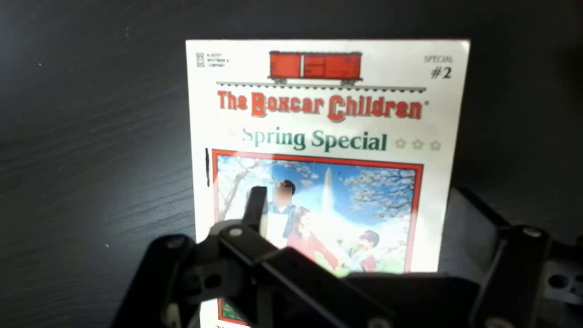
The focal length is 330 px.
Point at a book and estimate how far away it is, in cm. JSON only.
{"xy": [324, 115], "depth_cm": 17.1}
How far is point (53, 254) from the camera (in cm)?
24.2
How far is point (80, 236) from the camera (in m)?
0.23
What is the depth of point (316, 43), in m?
0.16
